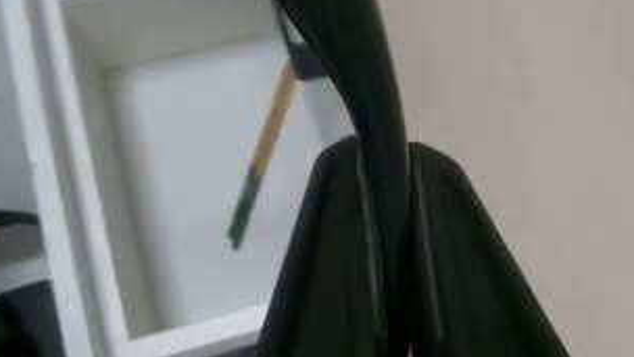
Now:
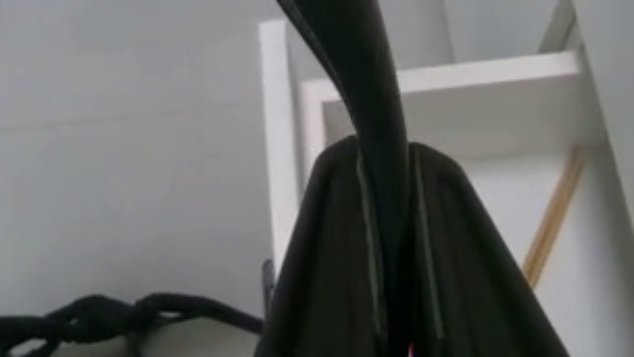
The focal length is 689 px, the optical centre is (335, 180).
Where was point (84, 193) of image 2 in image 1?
out of view
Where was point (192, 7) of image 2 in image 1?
out of view
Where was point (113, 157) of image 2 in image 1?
out of view
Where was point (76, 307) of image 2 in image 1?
out of view
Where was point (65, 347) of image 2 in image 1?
out of view
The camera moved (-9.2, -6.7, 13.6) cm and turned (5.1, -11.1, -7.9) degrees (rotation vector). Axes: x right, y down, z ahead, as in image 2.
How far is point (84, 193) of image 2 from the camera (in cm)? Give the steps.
Match in image 1: out of view, so can't triangulate
Estimated depth ≈ 106.3 cm
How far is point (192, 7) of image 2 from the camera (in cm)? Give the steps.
Match in image 1: out of view, so can't triangulate
Estimated depth ≈ 115.3 cm
